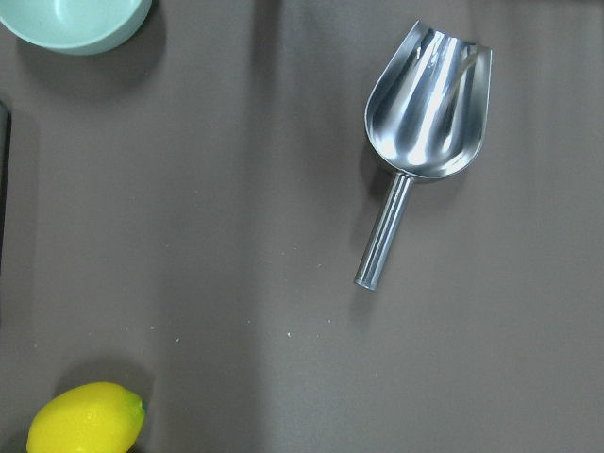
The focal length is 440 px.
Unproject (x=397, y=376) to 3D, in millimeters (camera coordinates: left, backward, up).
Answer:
(-83, -382, -132)

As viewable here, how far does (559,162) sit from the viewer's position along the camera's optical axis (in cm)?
38.9

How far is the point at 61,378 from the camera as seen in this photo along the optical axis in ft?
1.254

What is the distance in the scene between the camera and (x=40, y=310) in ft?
1.262

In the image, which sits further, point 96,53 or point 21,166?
point 21,166

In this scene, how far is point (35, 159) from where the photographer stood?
0.390m

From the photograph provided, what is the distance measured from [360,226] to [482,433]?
0.209 metres

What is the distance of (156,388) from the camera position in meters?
0.382

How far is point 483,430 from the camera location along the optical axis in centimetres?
38.0

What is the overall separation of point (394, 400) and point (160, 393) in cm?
20.5

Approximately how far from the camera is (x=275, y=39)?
0.394 metres

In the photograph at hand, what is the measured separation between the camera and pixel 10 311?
0.385 metres

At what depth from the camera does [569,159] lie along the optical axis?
389 millimetres

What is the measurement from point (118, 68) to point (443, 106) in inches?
11.40

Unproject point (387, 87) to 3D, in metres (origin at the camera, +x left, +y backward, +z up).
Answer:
(-0.070, -0.361, 0.114)

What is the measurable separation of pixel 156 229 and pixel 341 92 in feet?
0.676

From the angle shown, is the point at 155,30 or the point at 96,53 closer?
the point at 96,53

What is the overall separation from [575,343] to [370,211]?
21.4 cm

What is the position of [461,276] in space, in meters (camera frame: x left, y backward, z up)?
(-0.139, -0.385, -0.045)

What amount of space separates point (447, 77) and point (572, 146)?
129mm
